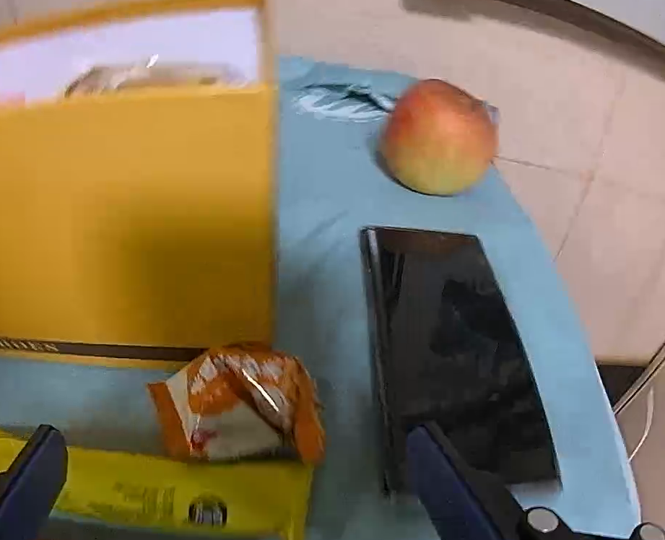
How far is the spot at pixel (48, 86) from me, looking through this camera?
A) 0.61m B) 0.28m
B) 0.28m
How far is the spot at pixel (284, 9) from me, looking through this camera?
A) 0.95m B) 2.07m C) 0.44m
C) 0.44m
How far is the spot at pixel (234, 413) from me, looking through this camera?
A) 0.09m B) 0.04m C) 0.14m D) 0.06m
C) 0.14m
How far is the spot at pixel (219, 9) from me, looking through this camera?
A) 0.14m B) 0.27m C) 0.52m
B) 0.27m
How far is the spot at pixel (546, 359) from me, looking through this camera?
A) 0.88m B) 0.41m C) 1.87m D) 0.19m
D) 0.19m
